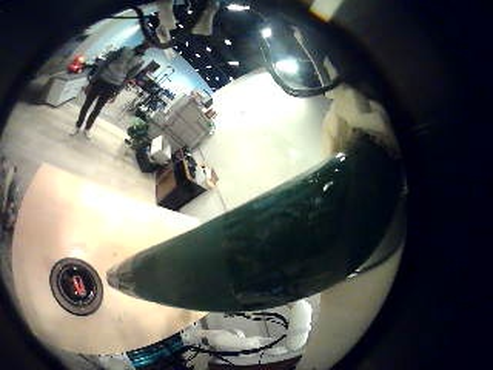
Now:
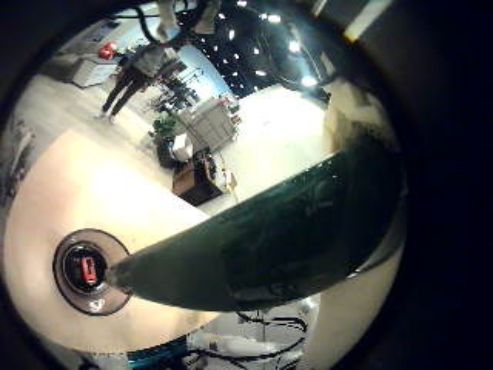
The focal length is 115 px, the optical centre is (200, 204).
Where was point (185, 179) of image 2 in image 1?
[167, 181]
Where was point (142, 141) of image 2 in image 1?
[120, 149]
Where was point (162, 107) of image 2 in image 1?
[137, 110]
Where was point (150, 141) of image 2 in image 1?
[127, 148]
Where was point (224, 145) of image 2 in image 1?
[201, 141]
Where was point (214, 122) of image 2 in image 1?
[189, 120]
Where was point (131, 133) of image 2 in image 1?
[108, 143]
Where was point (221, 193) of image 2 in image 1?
[203, 190]
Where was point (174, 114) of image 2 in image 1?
[148, 118]
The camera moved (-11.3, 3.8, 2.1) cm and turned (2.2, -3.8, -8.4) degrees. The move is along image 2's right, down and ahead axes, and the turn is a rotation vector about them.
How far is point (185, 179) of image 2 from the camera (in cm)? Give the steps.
Same point in image 1: (167, 181)
Lens distortion: small
Corrected for the turn = (167, 181) rotated by (-2.2, 3.8, 8.4) degrees = (179, 182)
Parallax in x = 179 − 185 = -6 px, too small to triangulate
Depth by eye ≈ 176.9 cm
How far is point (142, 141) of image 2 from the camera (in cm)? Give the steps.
Same point in image 1: (120, 149)
Lens distortion: too large to triangulate
Depth by eye ≈ 167.4 cm
